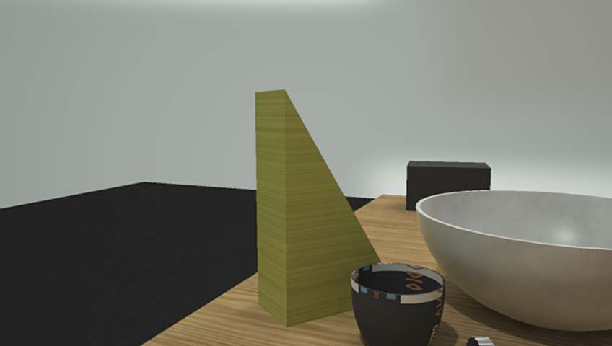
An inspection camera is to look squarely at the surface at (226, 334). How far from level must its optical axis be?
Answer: 90°
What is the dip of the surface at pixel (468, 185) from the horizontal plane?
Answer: 90°
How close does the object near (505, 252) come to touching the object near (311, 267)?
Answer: 0.035 meters
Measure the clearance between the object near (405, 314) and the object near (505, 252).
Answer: 0.017 meters
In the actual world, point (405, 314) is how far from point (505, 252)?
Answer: 0.069 meters
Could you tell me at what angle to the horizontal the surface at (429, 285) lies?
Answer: 87°
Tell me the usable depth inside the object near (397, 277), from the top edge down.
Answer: 0.038 meters
